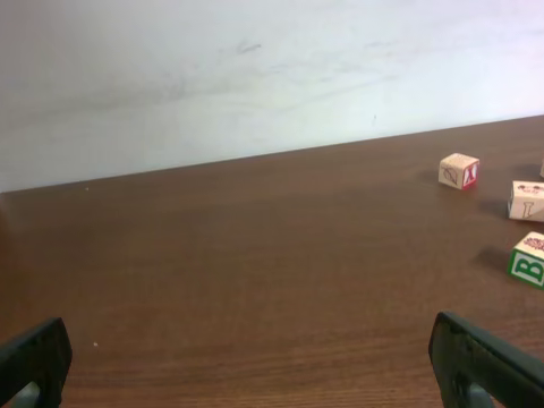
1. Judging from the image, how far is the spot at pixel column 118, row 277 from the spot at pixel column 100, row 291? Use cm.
~2.4 cm
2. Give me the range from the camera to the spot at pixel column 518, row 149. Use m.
~0.513 m
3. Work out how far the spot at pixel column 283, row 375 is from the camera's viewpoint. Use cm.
~26.9 cm
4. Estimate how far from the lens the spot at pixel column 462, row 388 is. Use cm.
~8.5 cm
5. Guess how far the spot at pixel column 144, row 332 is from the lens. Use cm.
~32.2 cm
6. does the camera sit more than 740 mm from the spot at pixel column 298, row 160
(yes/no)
no
